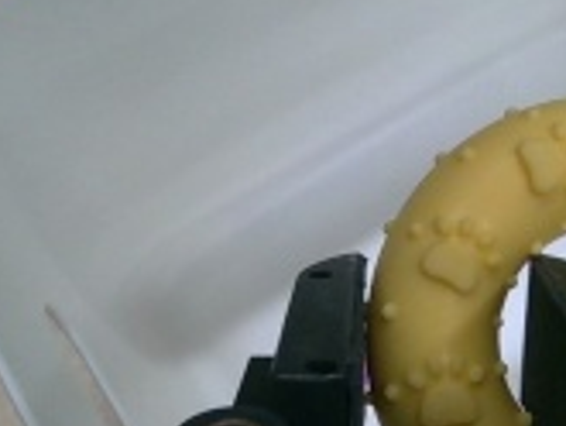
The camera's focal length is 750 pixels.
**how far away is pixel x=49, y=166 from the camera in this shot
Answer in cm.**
21.0 cm.

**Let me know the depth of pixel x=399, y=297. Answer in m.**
0.091 m.

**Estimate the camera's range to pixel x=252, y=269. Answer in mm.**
286 mm.

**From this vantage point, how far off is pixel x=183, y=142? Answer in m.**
0.250 m.

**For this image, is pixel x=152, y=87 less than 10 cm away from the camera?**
Nope.

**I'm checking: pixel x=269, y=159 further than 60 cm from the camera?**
Nope.

